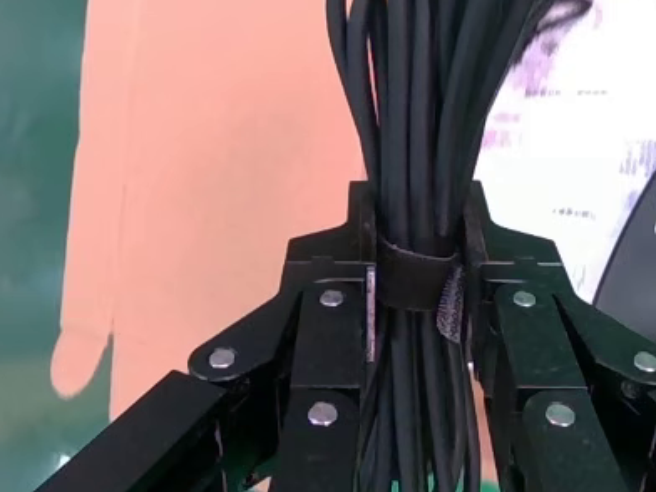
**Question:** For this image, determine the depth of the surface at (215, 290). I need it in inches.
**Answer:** Around 17.1 inches

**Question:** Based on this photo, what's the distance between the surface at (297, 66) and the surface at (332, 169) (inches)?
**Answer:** Around 2.4 inches

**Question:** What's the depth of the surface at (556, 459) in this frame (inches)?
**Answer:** Around 3.5 inches

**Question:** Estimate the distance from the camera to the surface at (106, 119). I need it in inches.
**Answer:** Around 20.3 inches

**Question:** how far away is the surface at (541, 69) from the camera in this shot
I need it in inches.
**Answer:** Around 11.1 inches

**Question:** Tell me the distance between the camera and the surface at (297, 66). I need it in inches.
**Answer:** Around 15.0 inches

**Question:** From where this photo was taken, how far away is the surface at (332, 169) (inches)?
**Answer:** Around 14.4 inches

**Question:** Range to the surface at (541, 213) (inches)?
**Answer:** Around 11.2 inches

